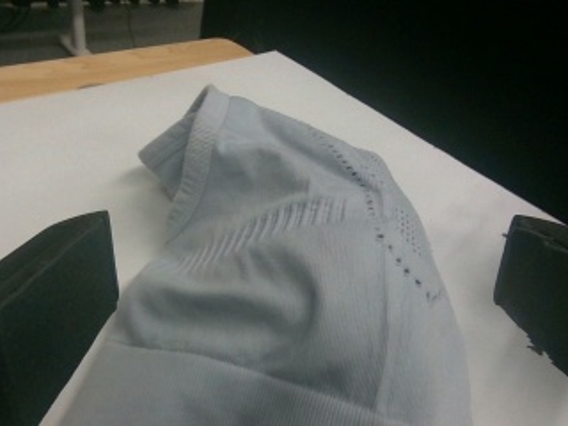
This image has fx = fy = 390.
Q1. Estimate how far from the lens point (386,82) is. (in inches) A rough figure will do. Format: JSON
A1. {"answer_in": 33}

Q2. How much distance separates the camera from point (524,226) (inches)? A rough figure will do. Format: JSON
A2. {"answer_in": 3}

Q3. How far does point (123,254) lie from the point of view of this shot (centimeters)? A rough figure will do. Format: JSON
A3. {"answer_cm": 23}

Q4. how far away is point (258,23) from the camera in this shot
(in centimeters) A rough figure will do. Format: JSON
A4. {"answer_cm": 116}

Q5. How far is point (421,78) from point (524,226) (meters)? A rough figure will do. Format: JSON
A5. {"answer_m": 0.78}

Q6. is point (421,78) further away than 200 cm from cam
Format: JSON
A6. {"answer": false}

